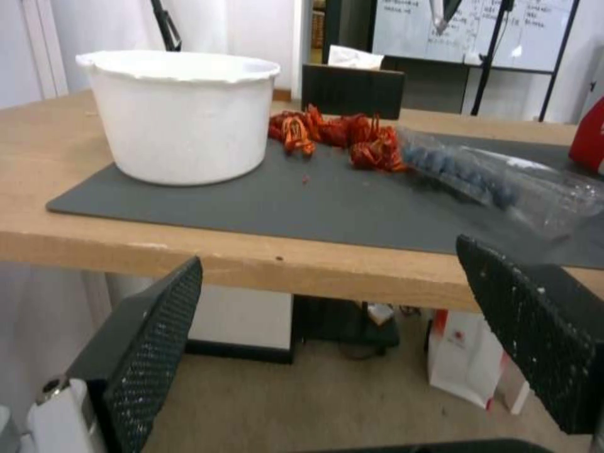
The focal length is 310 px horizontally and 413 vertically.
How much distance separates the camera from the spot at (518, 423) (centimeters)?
about 106.3cm

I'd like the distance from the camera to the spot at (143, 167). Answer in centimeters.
about 32.7cm

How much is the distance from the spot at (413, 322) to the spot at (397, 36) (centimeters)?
about 171.8cm

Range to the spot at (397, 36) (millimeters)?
about 2336mm

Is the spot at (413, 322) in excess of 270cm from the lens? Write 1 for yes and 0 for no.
0

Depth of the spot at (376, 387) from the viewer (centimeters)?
about 114.2cm

